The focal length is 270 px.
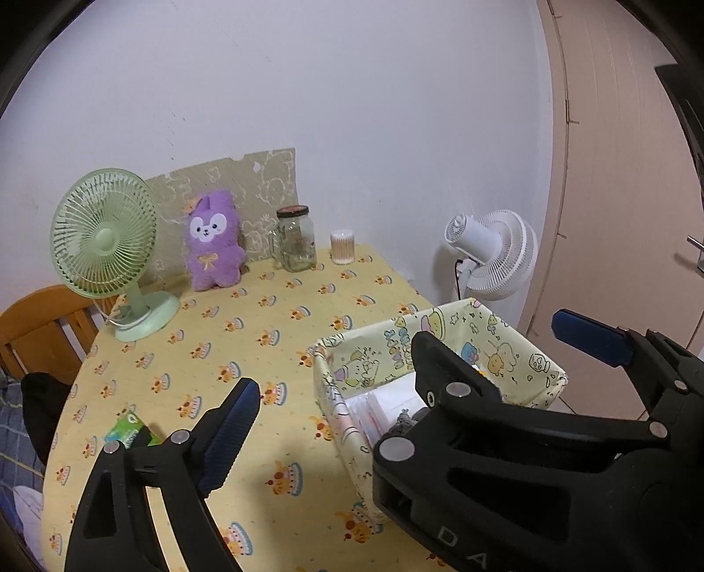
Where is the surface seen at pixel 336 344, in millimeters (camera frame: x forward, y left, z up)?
(246, 17, -34)

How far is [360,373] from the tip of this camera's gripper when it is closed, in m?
0.147

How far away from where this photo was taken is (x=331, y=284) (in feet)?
1.782

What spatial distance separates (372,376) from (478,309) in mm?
141

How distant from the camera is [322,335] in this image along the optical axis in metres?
0.406

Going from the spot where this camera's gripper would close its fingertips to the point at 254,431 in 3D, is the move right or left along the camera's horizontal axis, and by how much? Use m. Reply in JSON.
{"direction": "left", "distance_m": 0.111}

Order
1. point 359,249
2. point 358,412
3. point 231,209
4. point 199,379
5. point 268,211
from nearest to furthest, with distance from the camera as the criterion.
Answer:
point 358,412, point 199,379, point 231,209, point 268,211, point 359,249

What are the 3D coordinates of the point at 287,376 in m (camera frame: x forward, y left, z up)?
(0.339, 0.089, -0.089)

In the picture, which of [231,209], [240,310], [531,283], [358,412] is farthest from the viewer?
[531,283]

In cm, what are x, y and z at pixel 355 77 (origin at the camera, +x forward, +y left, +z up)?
(50.3, 0.0, 58.6)

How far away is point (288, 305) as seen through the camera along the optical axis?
48.4cm

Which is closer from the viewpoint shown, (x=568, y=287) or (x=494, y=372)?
(x=494, y=372)

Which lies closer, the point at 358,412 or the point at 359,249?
the point at 358,412

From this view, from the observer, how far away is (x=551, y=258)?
0.967m

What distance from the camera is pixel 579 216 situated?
76.6cm

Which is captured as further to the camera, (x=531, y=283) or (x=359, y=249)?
(x=531, y=283)

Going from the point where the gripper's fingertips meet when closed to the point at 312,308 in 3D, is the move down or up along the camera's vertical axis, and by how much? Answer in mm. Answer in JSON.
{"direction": "up", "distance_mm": 34}

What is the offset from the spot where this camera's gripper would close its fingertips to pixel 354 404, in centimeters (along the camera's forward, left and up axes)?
(13.9, 0.0, -6.5)

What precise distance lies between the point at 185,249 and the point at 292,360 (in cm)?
46.3

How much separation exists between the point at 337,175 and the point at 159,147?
1.522 feet

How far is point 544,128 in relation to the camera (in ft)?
2.438

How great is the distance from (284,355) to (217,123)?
54.7 cm

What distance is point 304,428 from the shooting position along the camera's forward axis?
27.2 centimetres

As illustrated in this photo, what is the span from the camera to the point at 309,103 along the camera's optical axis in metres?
0.512

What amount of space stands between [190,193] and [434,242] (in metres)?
0.736

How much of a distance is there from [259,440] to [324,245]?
1.840 ft

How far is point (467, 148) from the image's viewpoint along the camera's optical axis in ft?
2.323
